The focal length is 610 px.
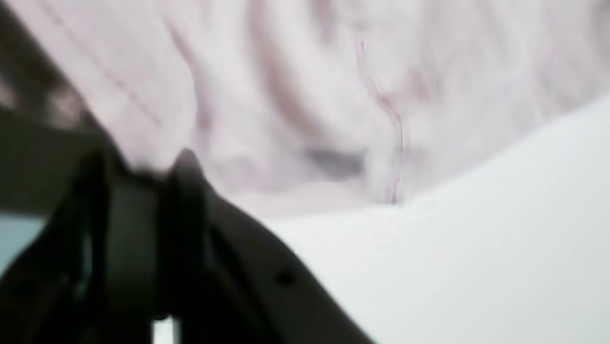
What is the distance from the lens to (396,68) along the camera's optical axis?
221 millimetres

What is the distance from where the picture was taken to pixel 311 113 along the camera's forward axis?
0.676ft

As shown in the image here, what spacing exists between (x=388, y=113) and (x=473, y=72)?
0.121 ft

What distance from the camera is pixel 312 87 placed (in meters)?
0.20

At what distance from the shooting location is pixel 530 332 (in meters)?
0.38

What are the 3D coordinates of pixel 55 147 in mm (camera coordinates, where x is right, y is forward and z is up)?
(-74, 171, 8)

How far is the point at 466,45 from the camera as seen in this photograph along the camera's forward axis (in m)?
0.23

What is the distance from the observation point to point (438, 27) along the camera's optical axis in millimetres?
225

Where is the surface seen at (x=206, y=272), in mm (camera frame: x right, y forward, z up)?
(-15, 92, -15)

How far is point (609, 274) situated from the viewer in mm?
393

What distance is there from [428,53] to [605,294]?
24.6cm

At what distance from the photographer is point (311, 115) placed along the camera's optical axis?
0.21m

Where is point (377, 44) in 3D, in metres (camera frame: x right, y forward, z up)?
(0.021, 0.212, 0.040)

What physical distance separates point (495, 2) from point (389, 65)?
4.5 centimetres

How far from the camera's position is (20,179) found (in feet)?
0.56

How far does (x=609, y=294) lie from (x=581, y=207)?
0.303 feet
